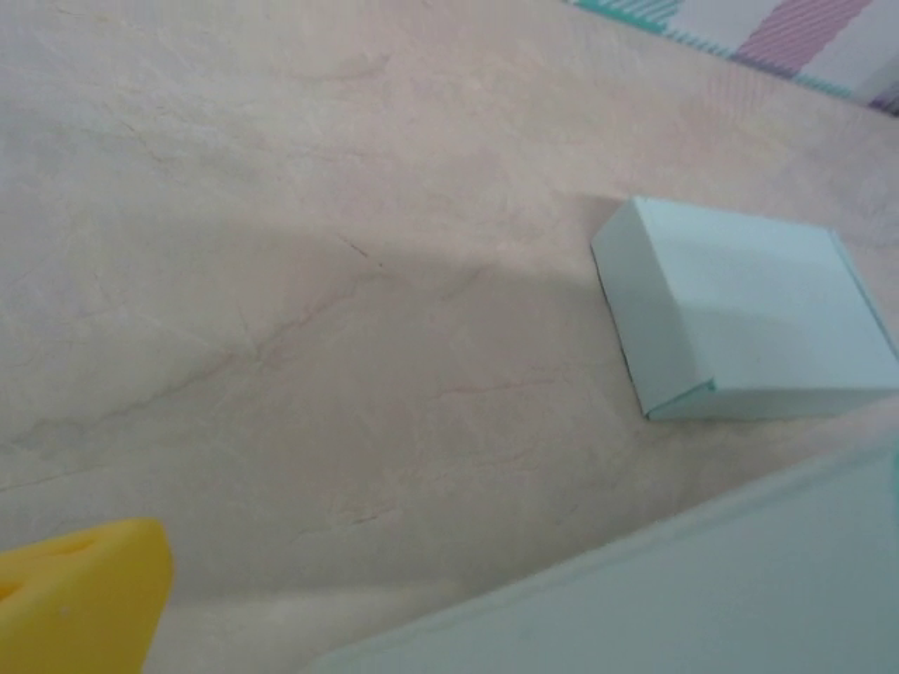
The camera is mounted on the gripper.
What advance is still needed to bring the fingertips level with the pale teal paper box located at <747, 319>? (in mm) 168 millimeters
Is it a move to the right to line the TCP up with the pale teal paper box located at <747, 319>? yes
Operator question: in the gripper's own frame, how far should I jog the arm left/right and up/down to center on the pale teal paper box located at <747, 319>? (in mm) right 144 millimeters; down 33 millimeters
